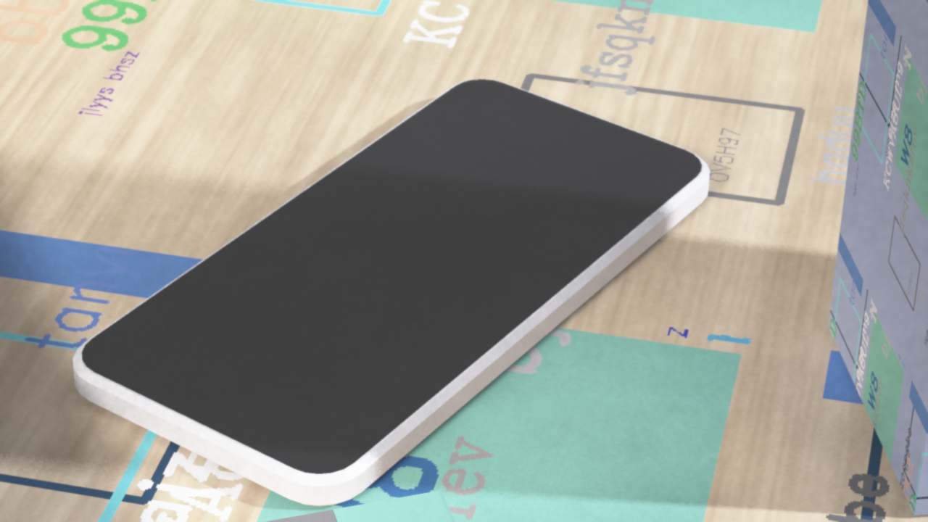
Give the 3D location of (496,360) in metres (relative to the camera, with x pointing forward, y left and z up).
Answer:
(0.527, -0.007, -0.022)

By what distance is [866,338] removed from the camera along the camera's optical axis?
0.519 metres

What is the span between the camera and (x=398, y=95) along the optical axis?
0.632 meters

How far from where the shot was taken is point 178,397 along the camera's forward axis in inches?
20.12

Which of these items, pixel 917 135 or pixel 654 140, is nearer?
pixel 917 135

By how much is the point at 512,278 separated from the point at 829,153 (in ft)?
0.349

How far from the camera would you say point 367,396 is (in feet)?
1.680

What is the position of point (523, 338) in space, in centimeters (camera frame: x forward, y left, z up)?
(53.4, -1.3, -1.7)

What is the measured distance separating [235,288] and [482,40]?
141 millimetres

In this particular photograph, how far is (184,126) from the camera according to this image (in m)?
0.617

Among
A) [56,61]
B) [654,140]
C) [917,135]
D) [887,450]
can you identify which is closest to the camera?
[917,135]

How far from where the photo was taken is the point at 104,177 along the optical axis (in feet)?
1.958

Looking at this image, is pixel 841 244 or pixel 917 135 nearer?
pixel 917 135

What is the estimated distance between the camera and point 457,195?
0.577m

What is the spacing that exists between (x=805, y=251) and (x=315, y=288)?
0.118 m

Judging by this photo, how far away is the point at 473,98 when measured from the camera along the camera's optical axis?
615 millimetres

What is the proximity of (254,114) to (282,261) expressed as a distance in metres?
0.079

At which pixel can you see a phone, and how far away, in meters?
(390, 289), 0.545 meters
